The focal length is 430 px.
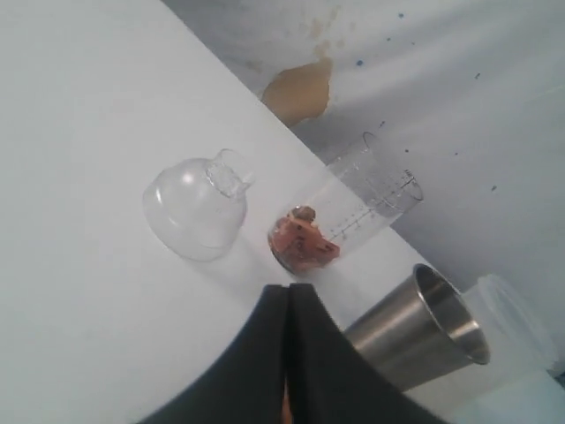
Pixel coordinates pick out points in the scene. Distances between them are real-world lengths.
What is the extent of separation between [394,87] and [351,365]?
0.797 m

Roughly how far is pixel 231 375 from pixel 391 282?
588 millimetres

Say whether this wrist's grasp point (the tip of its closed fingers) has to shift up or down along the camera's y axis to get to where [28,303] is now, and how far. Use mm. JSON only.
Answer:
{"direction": "down", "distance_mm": 33}

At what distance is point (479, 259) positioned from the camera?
896 millimetres

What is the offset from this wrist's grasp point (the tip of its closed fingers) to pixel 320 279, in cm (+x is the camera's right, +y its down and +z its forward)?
(4.3, 6.7, 37.6)

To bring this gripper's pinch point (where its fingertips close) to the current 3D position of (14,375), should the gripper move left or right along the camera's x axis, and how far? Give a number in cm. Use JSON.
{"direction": "left", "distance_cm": 14.1}

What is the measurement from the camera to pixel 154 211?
0.359 metres

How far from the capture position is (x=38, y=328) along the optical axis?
25.2cm

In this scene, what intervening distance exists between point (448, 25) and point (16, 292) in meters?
0.743

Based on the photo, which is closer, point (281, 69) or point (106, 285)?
point (106, 285)

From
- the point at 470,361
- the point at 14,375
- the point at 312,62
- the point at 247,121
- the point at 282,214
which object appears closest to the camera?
the point at 14,375

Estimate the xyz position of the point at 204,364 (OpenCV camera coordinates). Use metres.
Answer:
(-0.056, 0.124, 0.316)

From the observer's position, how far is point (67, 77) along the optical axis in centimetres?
41.7

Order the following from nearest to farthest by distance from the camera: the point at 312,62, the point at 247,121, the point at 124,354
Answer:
1. the point at 124,354
2. the point at 247,121
3. the point at 312,62

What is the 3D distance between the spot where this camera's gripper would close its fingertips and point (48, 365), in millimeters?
191

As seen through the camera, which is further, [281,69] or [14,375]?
[281,69]

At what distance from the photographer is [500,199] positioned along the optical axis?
837mm

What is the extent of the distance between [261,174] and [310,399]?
50.4cm

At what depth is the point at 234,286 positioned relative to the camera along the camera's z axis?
0.389 metres

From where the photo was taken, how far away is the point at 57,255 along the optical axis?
290 millimetres

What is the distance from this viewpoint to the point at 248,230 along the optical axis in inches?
18.09

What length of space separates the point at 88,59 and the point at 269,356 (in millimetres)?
463

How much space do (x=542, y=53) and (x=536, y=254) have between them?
0.383 m

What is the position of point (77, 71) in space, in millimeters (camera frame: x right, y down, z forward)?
(-202, -119, 434)

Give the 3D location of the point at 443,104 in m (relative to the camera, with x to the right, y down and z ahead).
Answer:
(0.297, -0.161, 0.801)

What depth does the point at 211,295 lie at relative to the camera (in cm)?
36.3

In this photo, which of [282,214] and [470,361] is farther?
[282,214]
